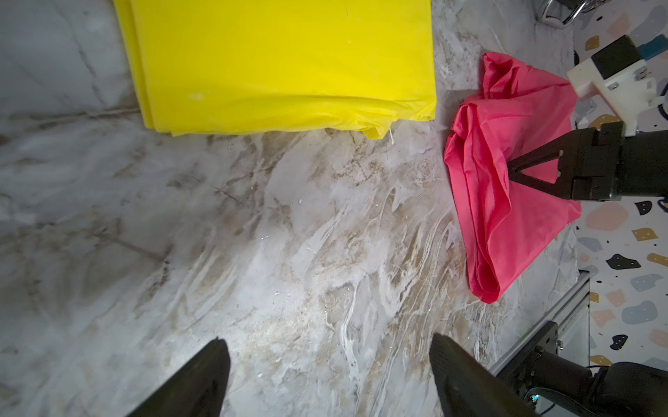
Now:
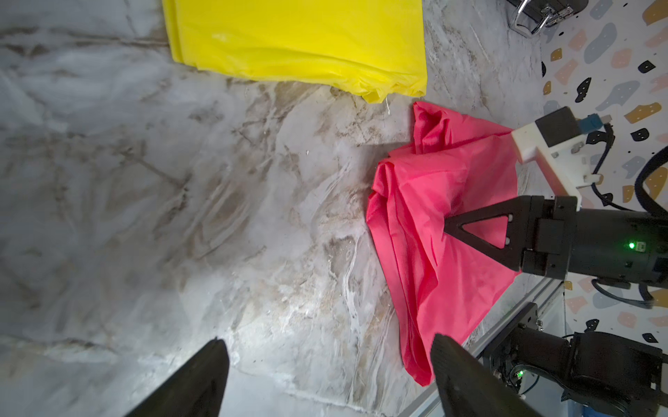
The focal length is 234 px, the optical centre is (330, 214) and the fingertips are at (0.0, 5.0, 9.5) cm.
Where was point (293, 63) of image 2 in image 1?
[280, 113]
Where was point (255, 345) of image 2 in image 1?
[246, 408]
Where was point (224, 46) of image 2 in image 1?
[202, 105]
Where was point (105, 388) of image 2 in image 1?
out of view
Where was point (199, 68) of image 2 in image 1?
[174, 135]
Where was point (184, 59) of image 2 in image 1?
[156, 128]
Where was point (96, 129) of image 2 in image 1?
[66, 214]
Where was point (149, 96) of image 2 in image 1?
[122, 170]
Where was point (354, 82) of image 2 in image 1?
[350, 122]
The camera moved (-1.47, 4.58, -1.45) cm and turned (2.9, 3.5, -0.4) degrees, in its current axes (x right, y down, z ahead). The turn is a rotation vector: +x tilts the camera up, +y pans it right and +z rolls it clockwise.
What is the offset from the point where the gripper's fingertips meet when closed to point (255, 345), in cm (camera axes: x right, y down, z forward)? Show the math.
Match in image 1: (246, 408)
Lens distortion: small
Corrected for the turn = (246, 408) rotated by (-2.9, -3.5, 0.4) degrees = (224, 434)
Disparity in y = 434 - 345 = 89 px
Pixels from centre = 434 - 214 = 220 px
Depth = (focal length * move down - pixels from centre * move ahead) / disparity = (234 * 4.58 - 220 * (-1.45)) / 89 = (1071.72 - (-319)) / 89 = 1390.72 / 89 = 15.6 cm
Right of the camera ~ -5.0 cm
Down from the camera ~ 8.1 cm
From the fingertips = (right, down, depth) - fingertips = (-5.0, 8.1, 15.6) - (0.0, 5.0, 9.5) = (-5.0, 3.1, 6.1) cm
Would the fingertips close on that exact spot? no
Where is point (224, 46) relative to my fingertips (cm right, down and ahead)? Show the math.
Match in image 1: (202, 105)
Lens distortion: small
Corrected for the turn = (202, 105) rotated by (-2.9, -3.5, 0.4) degrees = (187, 115)
Disparity in y = 115 - 46 = 69 px
Pixels from centre = 115 - 214 = -99 px
Depth = (focal length * move down - pixels from centre * move ahead) / disparity = (234 * 4.58 - (-99) * (-1.45)) / 69 = (1071.72 - 143.55) / 69 = 928.17 / 69 = 13.5 cm
Right of the camera ~ -6.1 cm
Down from the camera ~ -9.1 cm
From the fingertips = (right, down, depth) - fingertips = (-6.1, -9.1, 13.5) - (0.0, 5.0, 9.5) = (-6.1, -14.1, 4.0) cm
Would the fingertips close on that exact spot? no
